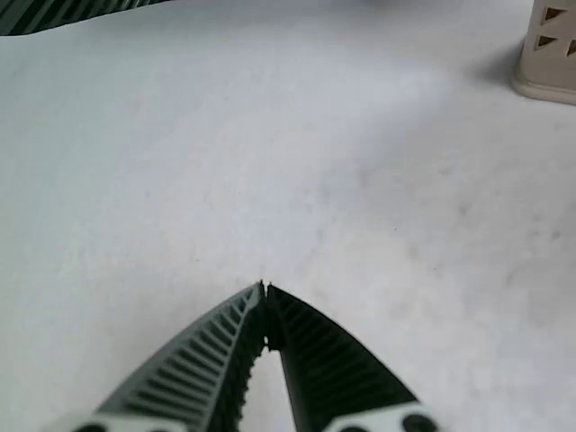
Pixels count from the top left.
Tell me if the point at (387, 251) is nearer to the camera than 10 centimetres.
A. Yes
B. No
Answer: B.
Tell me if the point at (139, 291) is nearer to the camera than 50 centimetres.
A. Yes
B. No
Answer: A.
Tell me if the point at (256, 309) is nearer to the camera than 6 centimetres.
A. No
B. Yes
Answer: A.
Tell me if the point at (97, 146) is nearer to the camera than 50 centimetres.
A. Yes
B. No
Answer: A.
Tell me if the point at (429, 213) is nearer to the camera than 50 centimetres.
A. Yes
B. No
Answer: A.
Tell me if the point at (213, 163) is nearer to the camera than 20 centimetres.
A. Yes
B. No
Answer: B.
